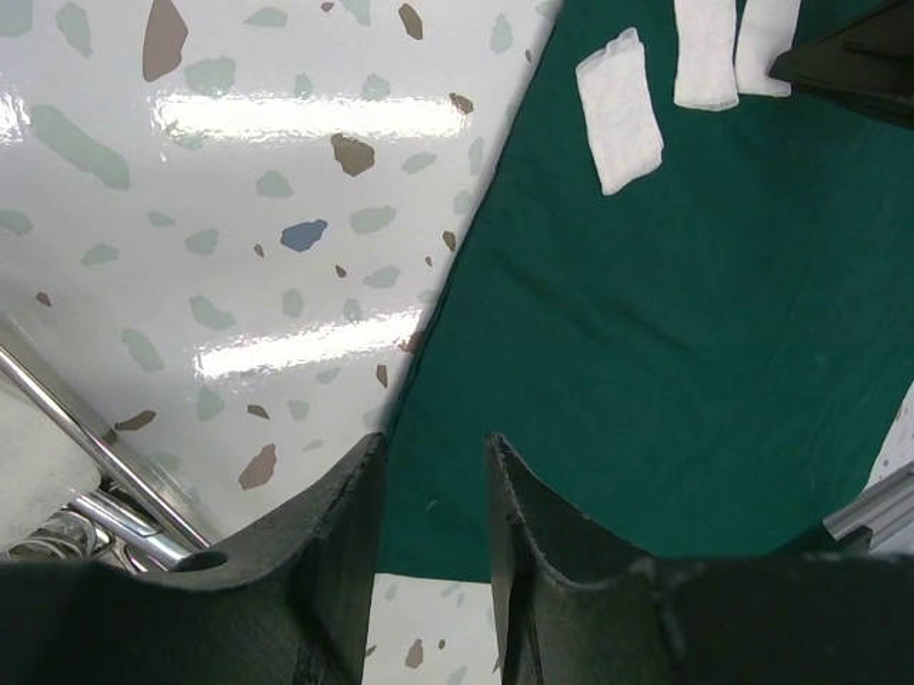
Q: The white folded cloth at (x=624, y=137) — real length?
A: Approximately 6.7 cm.
